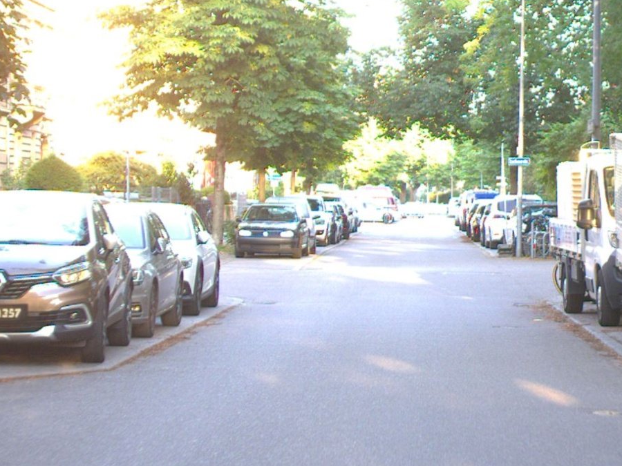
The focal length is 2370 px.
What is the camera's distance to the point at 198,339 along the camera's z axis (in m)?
26.0

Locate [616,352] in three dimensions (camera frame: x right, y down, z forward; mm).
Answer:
(3121, 1218, 24097)

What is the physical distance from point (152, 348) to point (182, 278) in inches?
105

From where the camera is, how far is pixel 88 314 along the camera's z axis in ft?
69.4

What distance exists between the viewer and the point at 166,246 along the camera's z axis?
26.7 meters

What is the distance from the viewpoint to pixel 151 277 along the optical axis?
84.5ft

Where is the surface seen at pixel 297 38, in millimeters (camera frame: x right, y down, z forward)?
(-369, -5409, 66353)

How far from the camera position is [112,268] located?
21622 millimetres

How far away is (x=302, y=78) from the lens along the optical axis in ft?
213

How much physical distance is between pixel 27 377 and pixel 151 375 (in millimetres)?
1041

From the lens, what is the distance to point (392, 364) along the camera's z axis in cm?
2163

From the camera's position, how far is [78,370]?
21.1 metres

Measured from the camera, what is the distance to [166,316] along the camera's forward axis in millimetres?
25940

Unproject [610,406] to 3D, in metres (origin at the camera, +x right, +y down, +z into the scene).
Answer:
(2.23, 1.29, 17.57)
